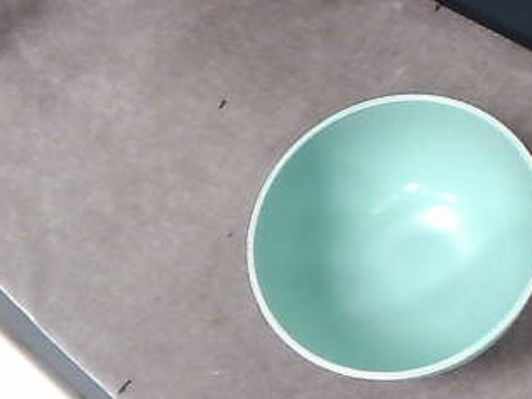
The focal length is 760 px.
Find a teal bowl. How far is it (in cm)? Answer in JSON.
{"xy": [401, 225], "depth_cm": 35.5}
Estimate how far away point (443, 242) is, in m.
0.348
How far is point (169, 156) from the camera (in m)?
0.412
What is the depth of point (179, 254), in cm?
39.1
